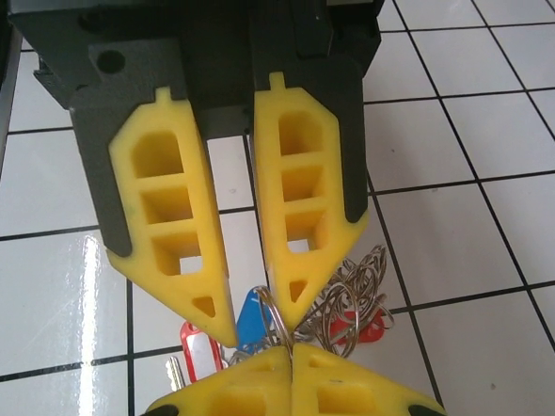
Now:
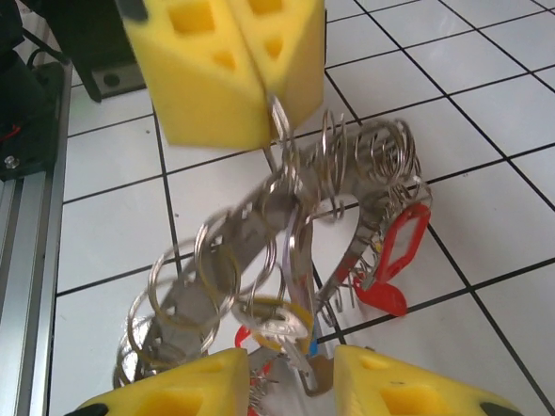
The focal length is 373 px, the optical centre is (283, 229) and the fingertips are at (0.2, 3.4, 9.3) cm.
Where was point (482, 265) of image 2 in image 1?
[424, 287]
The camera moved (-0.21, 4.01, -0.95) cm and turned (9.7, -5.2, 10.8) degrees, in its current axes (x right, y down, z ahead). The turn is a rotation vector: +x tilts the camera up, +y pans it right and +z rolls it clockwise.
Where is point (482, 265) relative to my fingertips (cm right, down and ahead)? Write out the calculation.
Match in image 1: (424, 287)
Lens distortion: small
Corrected for the turn = (424, 287) rotated by (-9.7, 5.2, -10.8) degrees = (486, 324)
Parallax in y = 324 - 265 = 59 px
Pixels from centre = 324 - 229 = 95 px
Depth = (focal length × move down - pixels from centre × move ahead) / parallax = (373 × 4.01 - 95 × (-0.95)) / 59 = (1495.73 - (-90.25)) / 59 = 1585.98 / 59 = 26.9 cm
Right of the camera = (x - centre x) × depth / focal length = (482 - 283) × 26.9 / 373 = 14.4 cm
Down from the camera = (y - centre y) × depth / focal length = (265 - 229) × 26.9 / 373 = 2.6 cm
Offset = (right, down, depth) - fingertips = (14.4, 2.6, 26.9) - (0.2, 3.4, 9.3) = (14.2, -0.8, 17.6) cm
Between the fingers? no
